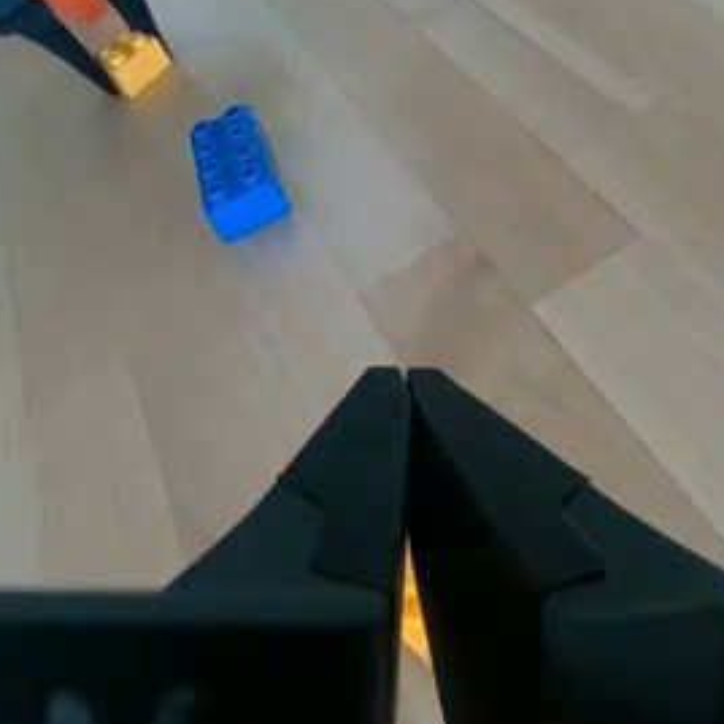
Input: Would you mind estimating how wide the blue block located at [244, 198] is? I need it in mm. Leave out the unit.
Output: 35
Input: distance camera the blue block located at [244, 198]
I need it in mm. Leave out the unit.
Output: 375
